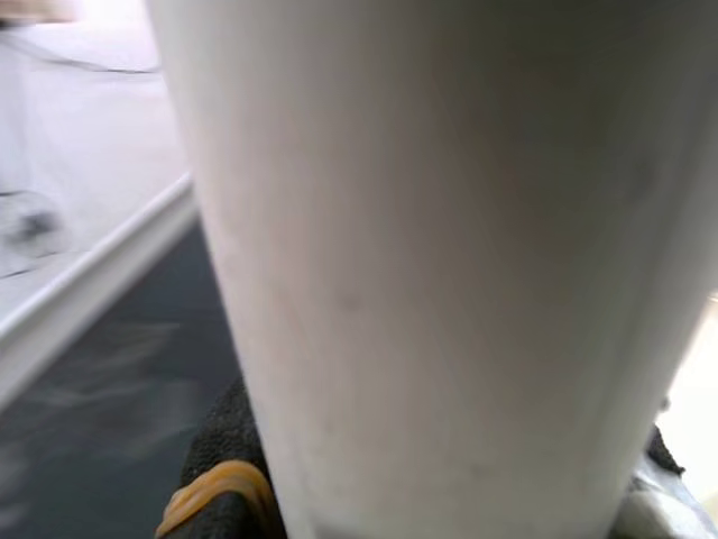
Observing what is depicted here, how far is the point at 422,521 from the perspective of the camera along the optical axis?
5.8cm

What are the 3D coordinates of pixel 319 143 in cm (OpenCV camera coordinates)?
(-0.3, -1.1, 3.9)

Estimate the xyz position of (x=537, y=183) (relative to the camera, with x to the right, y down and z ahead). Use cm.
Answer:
(1.5, -0.7, 3.8)

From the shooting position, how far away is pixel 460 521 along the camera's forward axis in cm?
5.8

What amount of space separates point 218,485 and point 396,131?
5.5 cm

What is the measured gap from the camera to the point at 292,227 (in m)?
0.044

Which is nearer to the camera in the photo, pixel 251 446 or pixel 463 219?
pixel 463 219

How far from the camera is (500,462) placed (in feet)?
0.172

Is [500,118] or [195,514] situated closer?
[500,118]

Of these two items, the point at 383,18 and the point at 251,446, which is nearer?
the point at 383,18

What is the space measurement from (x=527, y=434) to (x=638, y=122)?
0.034 m

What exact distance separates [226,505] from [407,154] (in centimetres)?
5.4

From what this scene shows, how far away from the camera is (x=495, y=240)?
0.040 m

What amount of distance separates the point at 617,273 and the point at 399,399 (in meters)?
0.025

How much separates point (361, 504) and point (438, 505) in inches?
0.40

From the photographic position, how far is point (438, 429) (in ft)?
0.165

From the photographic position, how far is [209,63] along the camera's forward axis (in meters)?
0.040

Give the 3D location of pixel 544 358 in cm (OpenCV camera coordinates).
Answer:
(1.9, 0.9, 4.6)

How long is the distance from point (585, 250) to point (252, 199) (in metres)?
0.032

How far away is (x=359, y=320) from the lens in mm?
46

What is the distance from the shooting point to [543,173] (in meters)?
0.038
